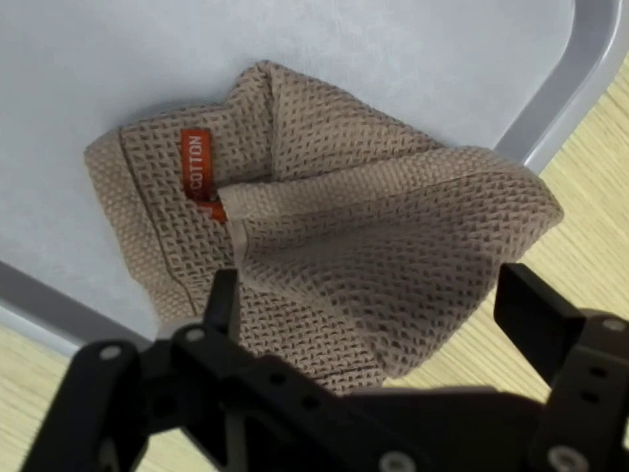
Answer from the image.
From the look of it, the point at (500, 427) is 3 in from the camera.
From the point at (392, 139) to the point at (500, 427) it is 6 in.
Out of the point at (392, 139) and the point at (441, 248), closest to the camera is the point at (441, 248).
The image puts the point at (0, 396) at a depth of 10 in.
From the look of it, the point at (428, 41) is 9 in from the camera.
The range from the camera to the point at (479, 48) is 9 in.
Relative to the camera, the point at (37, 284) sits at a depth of 9 in.
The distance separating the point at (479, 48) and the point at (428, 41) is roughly 1 in.
